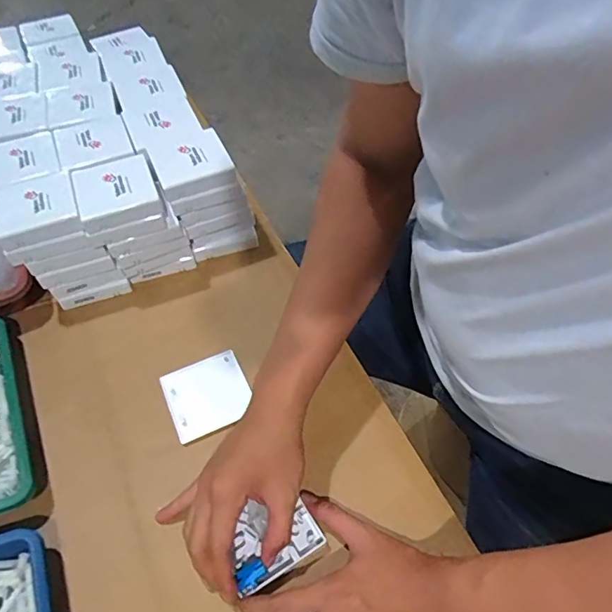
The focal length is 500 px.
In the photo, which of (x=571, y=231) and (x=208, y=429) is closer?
(x=571, y=231)

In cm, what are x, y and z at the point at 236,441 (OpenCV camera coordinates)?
(-5.9, 11.5, 42.0)

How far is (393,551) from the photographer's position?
414 millimetres

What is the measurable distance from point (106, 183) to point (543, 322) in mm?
481

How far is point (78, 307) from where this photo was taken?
2.046 feet

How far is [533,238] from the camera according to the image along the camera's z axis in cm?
26.4

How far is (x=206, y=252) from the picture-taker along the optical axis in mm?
662

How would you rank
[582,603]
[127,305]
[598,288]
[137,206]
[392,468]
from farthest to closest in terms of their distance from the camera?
[127,305]
[137,206]
[392,468]
[582,603]
[598,288]

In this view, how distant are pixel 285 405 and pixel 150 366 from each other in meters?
0.233

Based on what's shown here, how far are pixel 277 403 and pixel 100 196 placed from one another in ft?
1.029

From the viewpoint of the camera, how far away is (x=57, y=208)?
0.550 metres

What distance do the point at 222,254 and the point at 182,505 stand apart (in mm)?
331

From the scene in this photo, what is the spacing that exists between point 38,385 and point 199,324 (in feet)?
0.624

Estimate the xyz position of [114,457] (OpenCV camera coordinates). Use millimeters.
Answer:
(-202, 160, 524)

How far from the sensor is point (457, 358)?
38.7 centimetres

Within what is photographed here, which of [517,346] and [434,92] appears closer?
[434,92]

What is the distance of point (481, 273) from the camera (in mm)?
321

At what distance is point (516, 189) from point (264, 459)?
11.04 inches

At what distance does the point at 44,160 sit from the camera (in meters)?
0.603

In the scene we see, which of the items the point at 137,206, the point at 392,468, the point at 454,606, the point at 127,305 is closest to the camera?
the point at 454,606

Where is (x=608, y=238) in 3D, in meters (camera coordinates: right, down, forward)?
(0.134, -0.029, 0.224)

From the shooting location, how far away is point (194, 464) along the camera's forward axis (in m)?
0.519

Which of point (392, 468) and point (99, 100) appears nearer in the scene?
point (392, 468)
